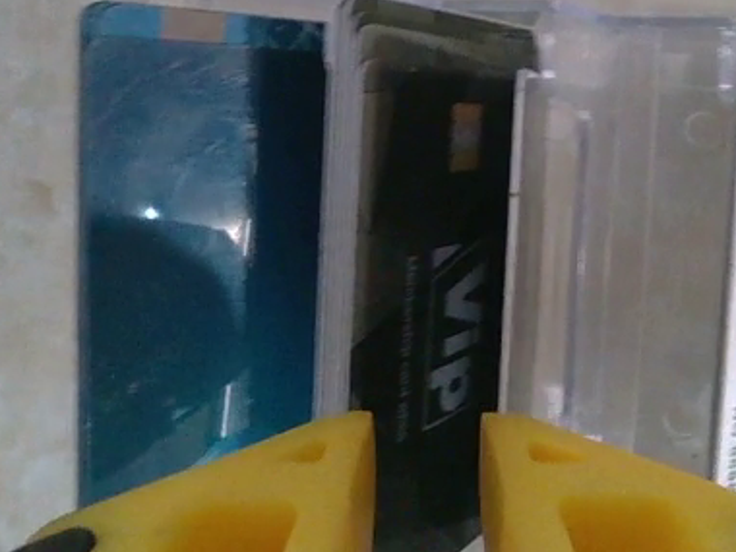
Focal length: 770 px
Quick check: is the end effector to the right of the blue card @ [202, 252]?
yes
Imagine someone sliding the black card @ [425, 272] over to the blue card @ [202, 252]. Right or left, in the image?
left
